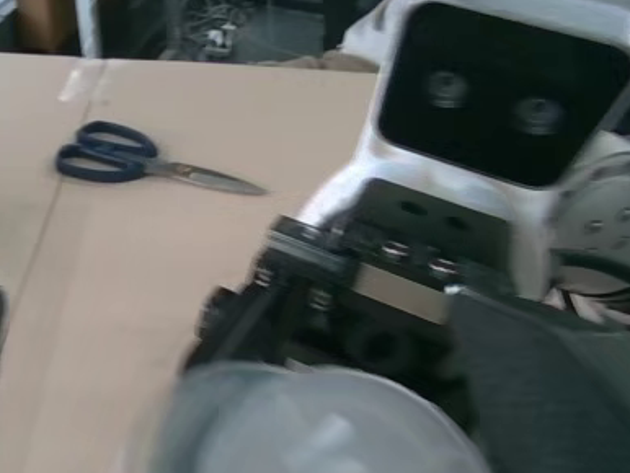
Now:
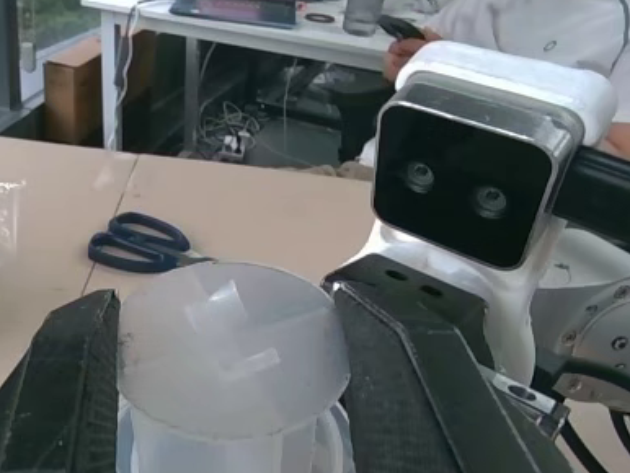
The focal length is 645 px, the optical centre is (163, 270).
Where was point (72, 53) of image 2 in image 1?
out of view
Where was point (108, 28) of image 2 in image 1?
out of view
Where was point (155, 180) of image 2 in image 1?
[124, 85]
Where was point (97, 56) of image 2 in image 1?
out of view
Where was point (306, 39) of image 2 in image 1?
out of view
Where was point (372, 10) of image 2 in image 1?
out of view
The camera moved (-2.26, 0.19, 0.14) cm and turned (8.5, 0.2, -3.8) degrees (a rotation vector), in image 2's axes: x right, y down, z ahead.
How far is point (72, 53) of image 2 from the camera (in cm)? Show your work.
In image 1: out of view, so can't triangulate
Estimated depth ≈ 153.4 cm
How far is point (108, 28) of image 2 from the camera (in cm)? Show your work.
In image 1: out of view, so can't triangulate
Estimated depth ≈ 140.5 cm
